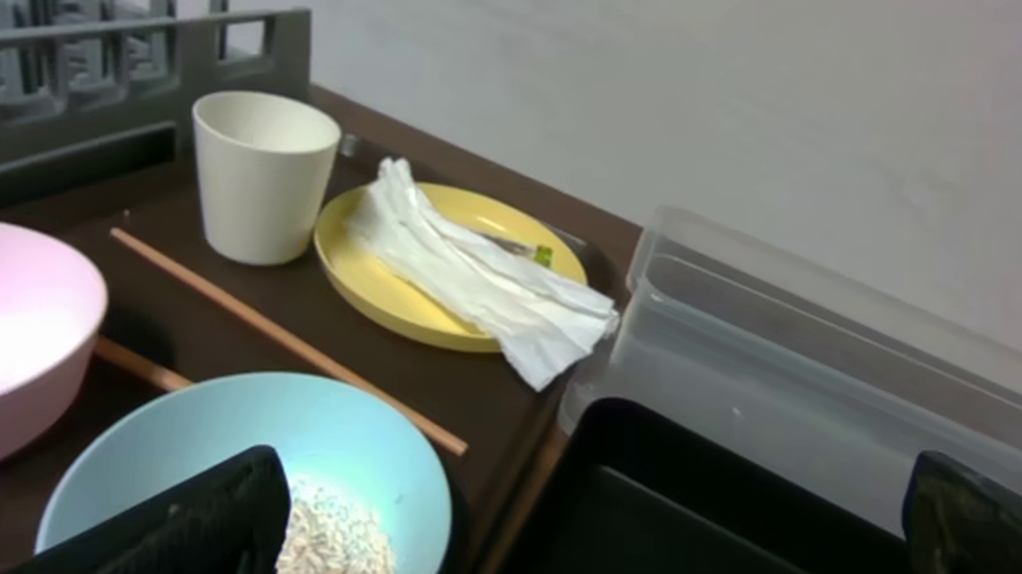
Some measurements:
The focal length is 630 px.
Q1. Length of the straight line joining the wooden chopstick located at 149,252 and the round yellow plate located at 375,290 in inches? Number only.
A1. 4.9

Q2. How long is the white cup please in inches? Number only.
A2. 3.9

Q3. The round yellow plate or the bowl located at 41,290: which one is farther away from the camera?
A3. round yellow plate

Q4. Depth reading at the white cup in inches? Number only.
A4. 14.6

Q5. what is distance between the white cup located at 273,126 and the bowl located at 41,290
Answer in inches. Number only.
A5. 5.9

